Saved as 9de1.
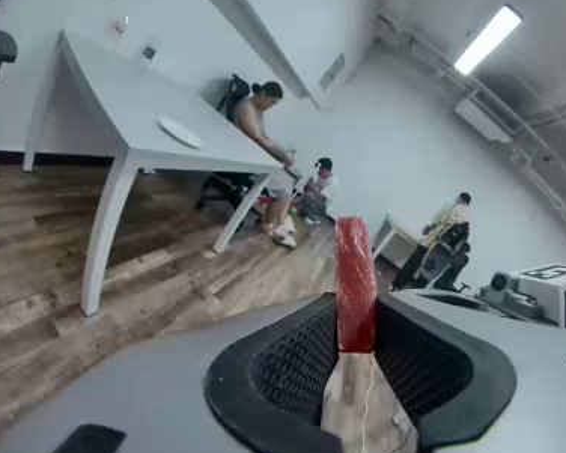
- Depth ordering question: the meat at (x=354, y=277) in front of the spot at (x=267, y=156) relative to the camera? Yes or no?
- yes
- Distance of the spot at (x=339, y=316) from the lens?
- 0.3 ft
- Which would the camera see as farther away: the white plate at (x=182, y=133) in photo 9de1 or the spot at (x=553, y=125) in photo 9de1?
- the spot at (x=553, y=125) in photo 9de1
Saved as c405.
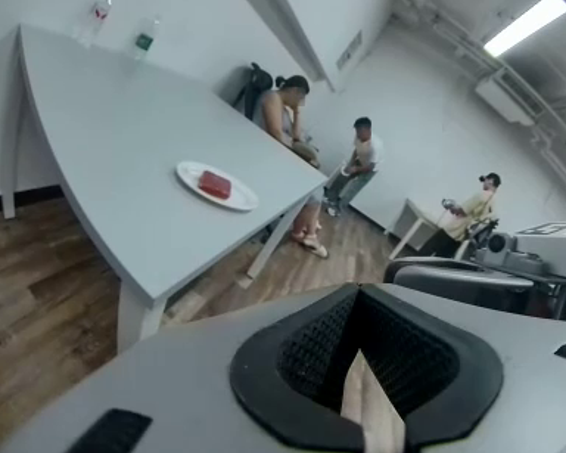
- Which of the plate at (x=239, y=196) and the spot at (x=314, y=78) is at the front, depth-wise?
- the plate at (x=239, y=196)
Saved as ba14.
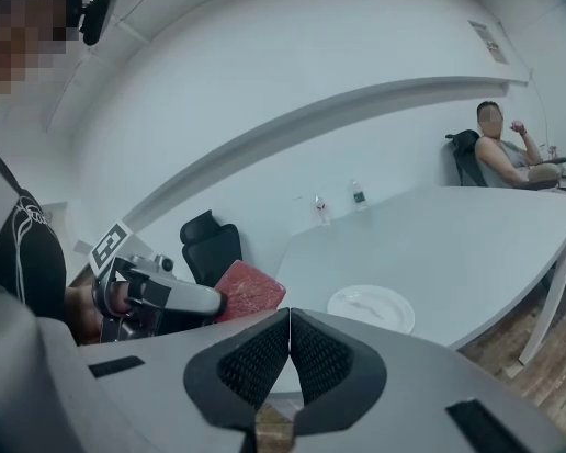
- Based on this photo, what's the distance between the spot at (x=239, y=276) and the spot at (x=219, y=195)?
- 3.7 ft
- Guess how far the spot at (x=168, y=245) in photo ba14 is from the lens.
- 4.3 ft
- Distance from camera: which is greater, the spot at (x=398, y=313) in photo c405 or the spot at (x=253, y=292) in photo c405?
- the spot at (x=253, y=292) in photo c405
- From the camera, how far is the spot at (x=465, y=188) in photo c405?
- 9.3 ft
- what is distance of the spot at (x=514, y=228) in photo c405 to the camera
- 8.9 ft
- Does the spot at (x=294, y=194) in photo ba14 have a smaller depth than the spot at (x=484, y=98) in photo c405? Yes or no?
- yes
